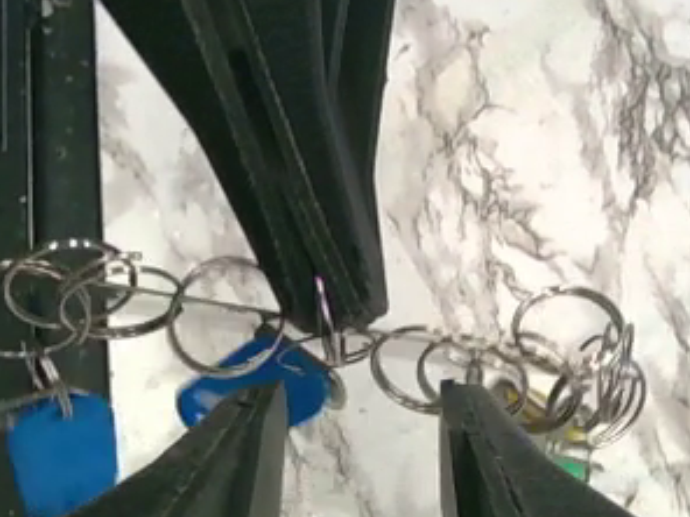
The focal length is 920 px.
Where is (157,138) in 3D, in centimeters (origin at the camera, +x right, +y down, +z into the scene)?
(-9.3, -6.0, 46.5)

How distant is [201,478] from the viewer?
100mm

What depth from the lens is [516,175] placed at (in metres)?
0.500

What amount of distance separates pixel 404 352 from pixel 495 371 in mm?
47

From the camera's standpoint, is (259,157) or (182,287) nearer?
(259,157)

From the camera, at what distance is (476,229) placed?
18.98 inches

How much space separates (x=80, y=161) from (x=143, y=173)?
0.101ft

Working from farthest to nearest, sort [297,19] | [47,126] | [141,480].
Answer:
[47,126] → [297,19] → [141,480]

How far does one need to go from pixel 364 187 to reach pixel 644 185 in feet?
1.265

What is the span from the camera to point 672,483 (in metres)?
0.448

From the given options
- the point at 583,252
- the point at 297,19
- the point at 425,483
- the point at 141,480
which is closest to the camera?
the point at 141,480

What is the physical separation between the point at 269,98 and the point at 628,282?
1.257 ft

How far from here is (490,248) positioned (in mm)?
480

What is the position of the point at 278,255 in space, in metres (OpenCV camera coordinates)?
(-0.011, -0.001, 0.157)

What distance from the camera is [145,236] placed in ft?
1.455

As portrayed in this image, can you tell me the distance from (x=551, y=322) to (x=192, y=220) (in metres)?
0.189

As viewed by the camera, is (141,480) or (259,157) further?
(259,157)

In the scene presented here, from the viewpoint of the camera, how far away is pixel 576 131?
0.521 m

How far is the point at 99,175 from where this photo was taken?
1.489ft

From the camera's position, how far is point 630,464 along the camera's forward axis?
17.60 inches

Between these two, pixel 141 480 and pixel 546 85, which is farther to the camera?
pixel 546 85

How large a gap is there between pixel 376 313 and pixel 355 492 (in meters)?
0.266

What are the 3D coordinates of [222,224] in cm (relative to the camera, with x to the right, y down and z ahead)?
(-5.9, -1.6, 45.3)
